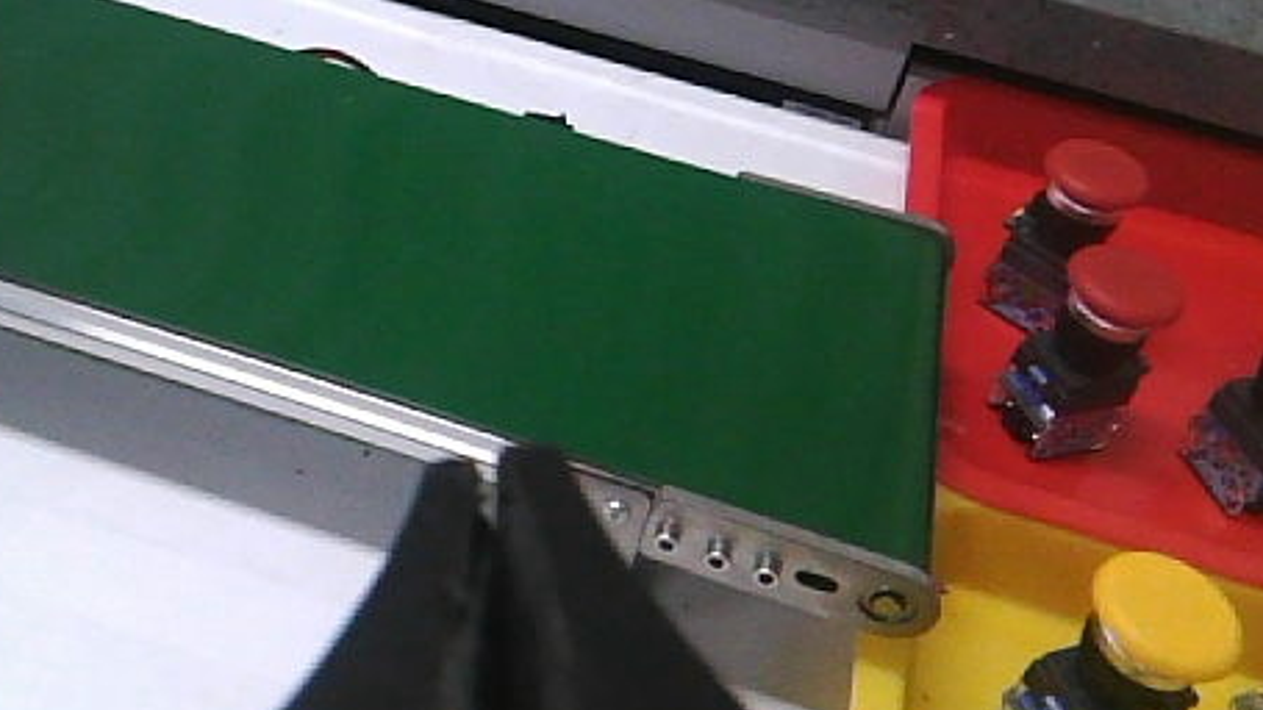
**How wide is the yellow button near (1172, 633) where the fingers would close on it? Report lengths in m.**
Somewhere near 0.035 metres.

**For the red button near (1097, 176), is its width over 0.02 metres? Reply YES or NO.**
YES.

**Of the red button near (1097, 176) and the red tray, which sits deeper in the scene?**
Probably the red tray.

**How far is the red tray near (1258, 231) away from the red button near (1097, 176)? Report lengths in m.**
0.161 metres

